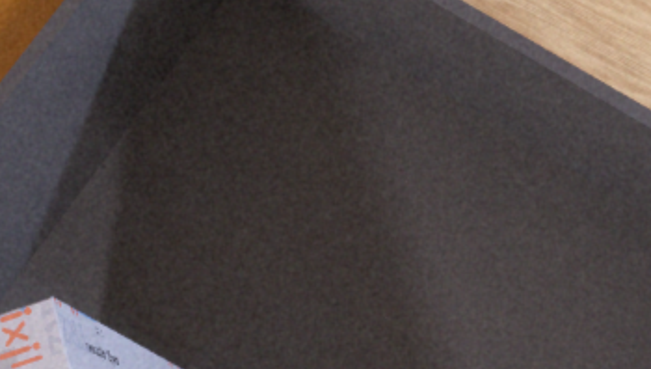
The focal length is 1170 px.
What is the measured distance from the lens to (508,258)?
0.634m

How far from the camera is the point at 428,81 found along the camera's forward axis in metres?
0.664

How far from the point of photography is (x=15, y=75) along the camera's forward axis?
57.4cm

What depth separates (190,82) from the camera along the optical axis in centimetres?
69.1

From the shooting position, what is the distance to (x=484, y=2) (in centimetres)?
68.4

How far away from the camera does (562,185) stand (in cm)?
64.2

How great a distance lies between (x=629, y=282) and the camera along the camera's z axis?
620 mm

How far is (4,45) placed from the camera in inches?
28.21

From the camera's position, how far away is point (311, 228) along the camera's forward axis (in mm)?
655
